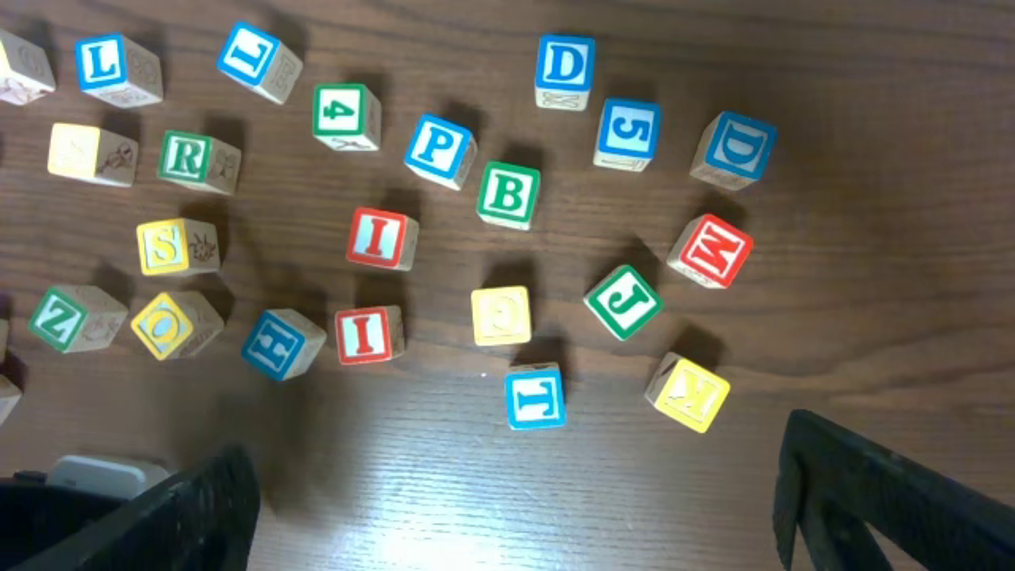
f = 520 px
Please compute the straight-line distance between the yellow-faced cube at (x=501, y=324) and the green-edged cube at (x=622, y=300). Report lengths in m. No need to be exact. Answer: Approximately 0.07 m.
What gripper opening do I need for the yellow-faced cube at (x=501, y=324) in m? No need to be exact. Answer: Looks like 0.03 m.
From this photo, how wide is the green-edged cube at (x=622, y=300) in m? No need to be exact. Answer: Roughly 0.03 m.
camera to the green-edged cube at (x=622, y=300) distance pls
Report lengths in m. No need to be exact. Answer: The green-edged cube at (x=622, y=300) sits about 0.27 m away.
